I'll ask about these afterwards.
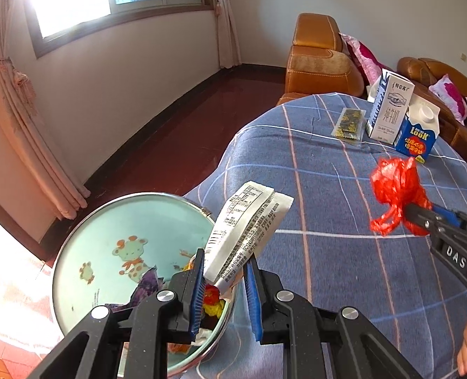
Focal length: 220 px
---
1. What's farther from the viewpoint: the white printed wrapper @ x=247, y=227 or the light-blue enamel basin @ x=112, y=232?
the light-blue enamel basin
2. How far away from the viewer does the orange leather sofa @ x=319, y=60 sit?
91.6 centimetres
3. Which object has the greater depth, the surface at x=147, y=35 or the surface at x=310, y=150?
the surface at x=147, y=35
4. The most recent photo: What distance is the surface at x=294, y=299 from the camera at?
7.4 centimetres
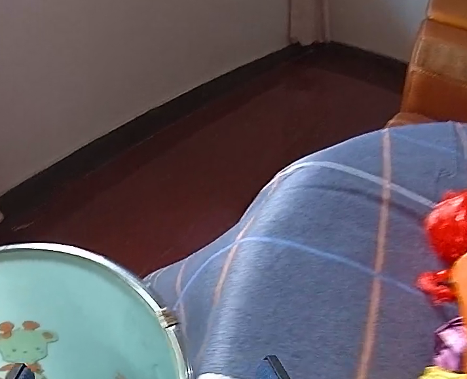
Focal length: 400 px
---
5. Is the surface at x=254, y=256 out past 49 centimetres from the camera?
no
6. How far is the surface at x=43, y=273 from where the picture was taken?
24.5 centimetres
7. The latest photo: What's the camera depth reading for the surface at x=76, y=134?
129.2 centimetres
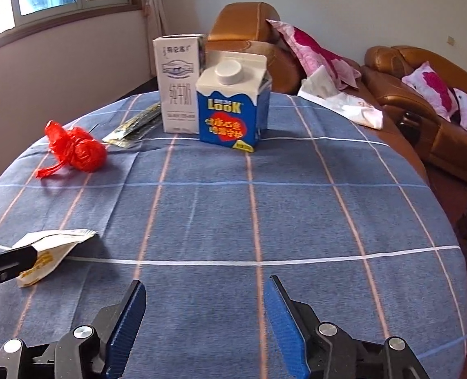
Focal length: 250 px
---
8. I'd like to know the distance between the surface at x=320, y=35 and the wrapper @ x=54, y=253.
257.1 centimetres
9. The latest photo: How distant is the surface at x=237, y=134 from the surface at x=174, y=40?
13.4 centimetres
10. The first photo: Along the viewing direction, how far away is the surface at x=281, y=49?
207.4 centimetres
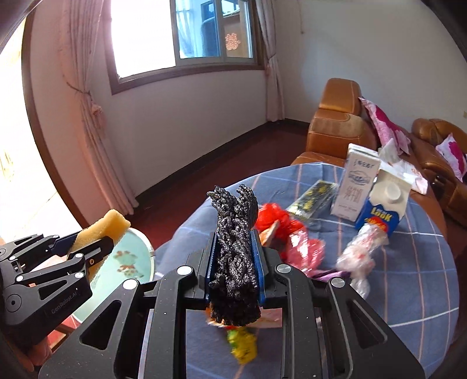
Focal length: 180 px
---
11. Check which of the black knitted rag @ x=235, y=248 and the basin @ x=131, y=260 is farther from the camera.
the basin
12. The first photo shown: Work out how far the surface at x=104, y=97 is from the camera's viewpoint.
98.8 centimetres
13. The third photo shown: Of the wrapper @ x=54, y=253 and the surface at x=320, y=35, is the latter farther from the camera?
yes
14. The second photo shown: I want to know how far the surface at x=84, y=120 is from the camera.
130.5 centimetres
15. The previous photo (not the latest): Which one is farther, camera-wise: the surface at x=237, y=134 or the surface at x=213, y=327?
the surface at x=237, y=134
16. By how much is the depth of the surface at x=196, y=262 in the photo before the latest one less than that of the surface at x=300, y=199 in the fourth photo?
14.5 centimetres
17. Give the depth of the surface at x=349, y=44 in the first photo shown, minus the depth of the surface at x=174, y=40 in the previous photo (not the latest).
73.4 centimetres
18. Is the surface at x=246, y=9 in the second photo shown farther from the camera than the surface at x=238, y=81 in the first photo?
no
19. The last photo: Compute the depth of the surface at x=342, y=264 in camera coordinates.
18.5 centimetres
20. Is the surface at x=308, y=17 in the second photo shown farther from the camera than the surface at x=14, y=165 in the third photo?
yes
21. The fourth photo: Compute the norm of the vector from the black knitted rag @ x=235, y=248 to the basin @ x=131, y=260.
37.8 centimetres
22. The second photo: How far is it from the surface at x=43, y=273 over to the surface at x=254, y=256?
14.1 centimetres
